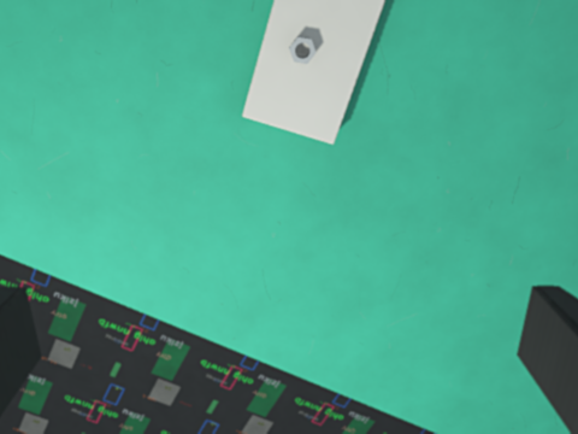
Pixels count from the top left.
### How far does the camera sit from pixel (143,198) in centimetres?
Maybe 40.8 centimetres.

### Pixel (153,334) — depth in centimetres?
Depth: 135.5 centimetres.

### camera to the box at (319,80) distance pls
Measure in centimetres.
Around 34.9 centimetres.

